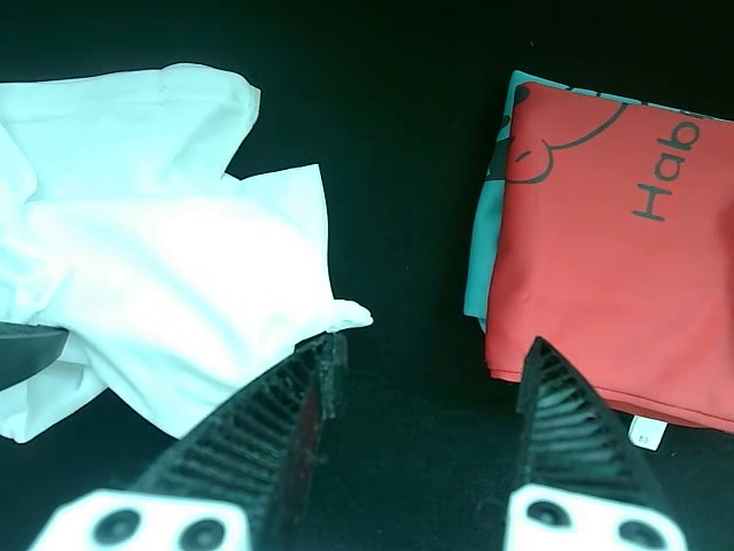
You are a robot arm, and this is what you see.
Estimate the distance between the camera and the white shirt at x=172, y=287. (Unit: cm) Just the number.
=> 24.9
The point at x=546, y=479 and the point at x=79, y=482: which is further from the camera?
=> point at x=79, y=482
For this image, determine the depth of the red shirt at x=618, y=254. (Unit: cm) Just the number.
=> 24.5
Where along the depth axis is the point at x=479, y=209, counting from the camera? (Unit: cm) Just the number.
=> 27.0
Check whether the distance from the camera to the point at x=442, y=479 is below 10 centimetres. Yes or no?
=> no
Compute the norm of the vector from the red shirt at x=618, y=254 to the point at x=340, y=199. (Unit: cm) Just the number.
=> 14.0
